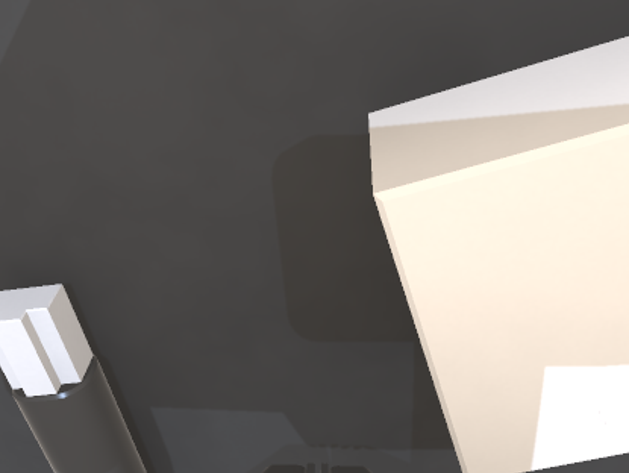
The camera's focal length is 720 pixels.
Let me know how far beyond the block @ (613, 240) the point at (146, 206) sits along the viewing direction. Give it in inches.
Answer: 1.1 in.
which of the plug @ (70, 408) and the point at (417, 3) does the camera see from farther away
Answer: The plug @ (70, 408).
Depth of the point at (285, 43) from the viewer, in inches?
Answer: 3.7 in.
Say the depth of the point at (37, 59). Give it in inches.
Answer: 3.8 in.
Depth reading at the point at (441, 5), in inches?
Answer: 3.6 in.
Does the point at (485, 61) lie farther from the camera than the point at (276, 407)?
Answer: No.
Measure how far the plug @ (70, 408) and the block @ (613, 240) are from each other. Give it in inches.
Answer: 3.3 in.
